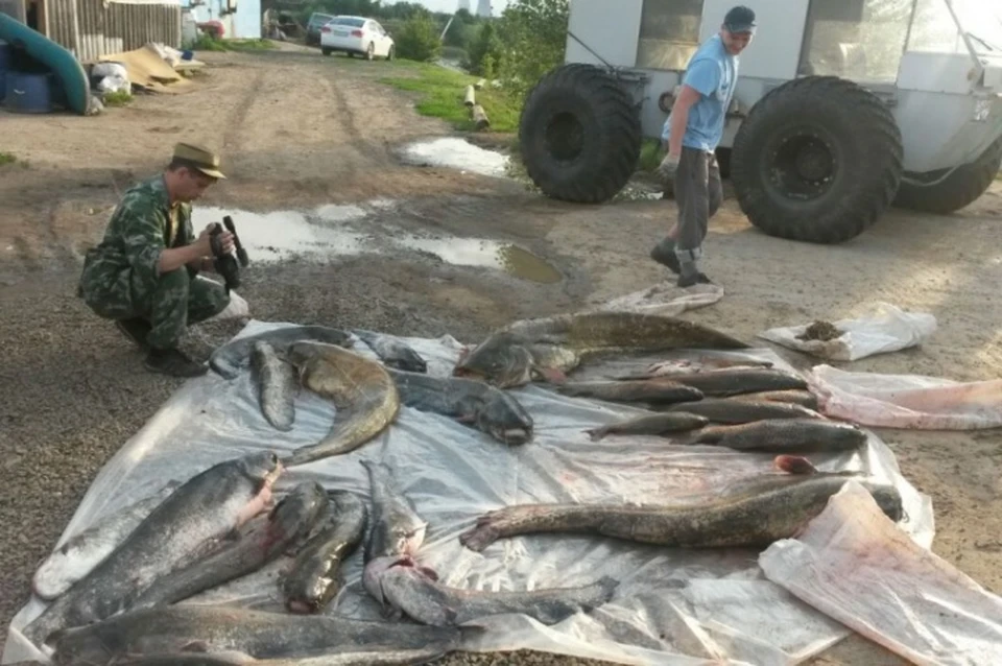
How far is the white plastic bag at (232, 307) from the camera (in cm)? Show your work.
Endpoints: (211, 318), (248, 318)
Real size ≈ 26.5 cm
Apparent size = 248 - 211 = 37 px
Focal length ≈ 920 px
Depth = focal length · real size / apparent size = 920 · 26.5 / 37 = 658.9 cm
